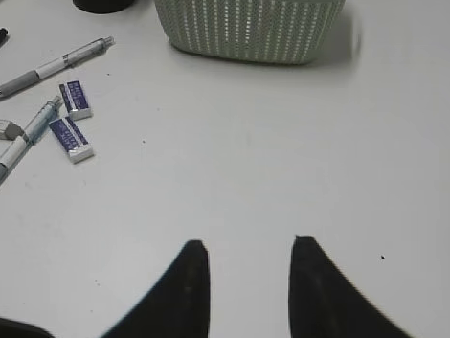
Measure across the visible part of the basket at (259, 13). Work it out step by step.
Real size ≈ 18.4 cm
Edges: (158, 14), (337, 14)
Size in the image = 337 - 158 = 179 px
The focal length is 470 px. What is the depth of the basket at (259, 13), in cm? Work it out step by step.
Distance from the camera = focal length × real size / size in the image = 470 × 18.4 / 179 = 48.3 cm
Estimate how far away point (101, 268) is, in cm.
36.0
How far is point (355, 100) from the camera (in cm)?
49.7
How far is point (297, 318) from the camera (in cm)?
10.9
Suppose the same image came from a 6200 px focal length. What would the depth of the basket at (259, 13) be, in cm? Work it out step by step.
Distance from the camera = focal length × real size / size in the image = 6200 × 18.4 / 179 = 637.3 cm
